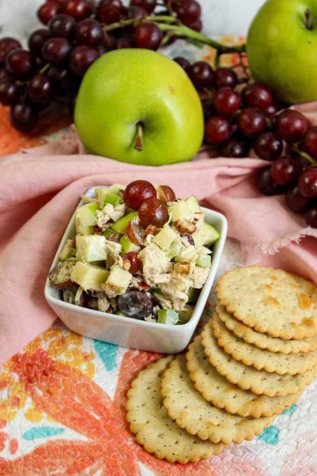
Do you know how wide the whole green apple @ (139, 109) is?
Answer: Roughly 7.5 centimetres.
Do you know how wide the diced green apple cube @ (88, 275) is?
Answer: Roughly 1.9 centimetres.
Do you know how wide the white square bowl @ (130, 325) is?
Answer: Roughly 8.5 centimetres.
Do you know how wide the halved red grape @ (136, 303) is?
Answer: Roughly 2.0 centimetres.
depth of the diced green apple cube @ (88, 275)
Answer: It's roughly 40.0 centimetres from the lens.
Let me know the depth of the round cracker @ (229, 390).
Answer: Somewhere near 41.5 centimetres.
